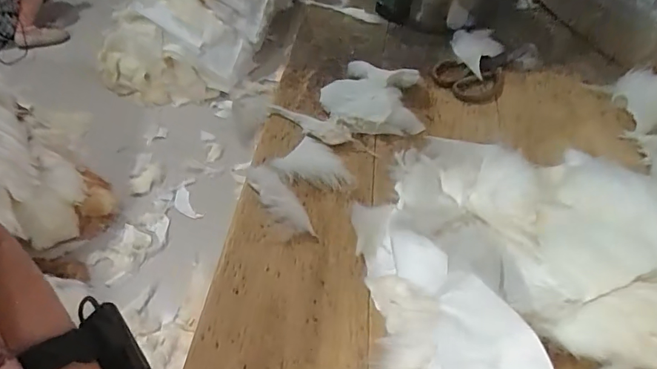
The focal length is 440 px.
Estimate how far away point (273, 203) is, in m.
0.50
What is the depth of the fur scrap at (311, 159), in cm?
53.5
